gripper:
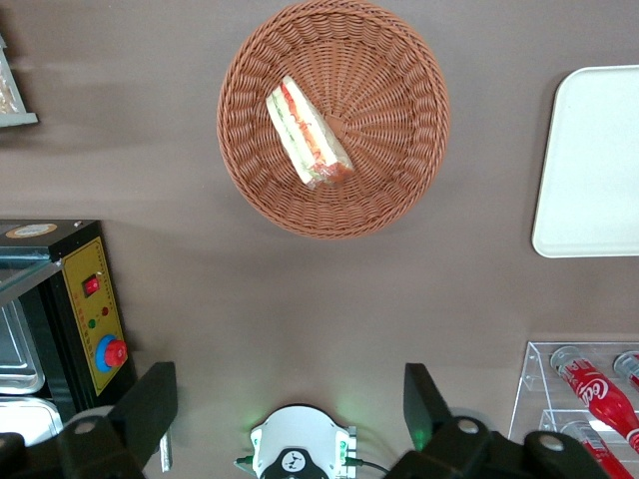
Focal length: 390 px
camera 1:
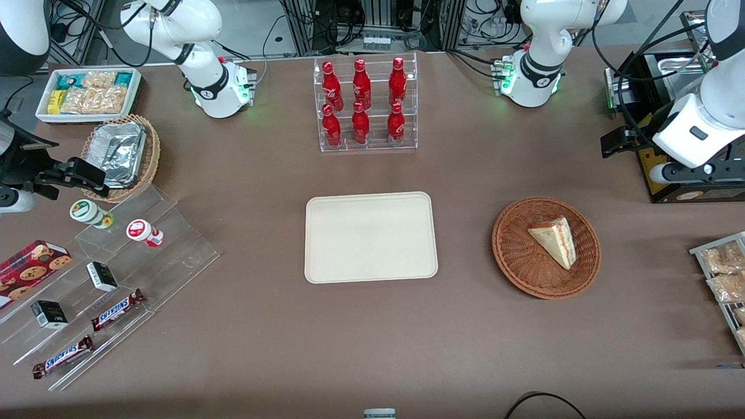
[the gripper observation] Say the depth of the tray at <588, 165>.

It's about 21.4 inches away.

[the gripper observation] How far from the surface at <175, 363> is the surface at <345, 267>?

I get 14.4 inches.

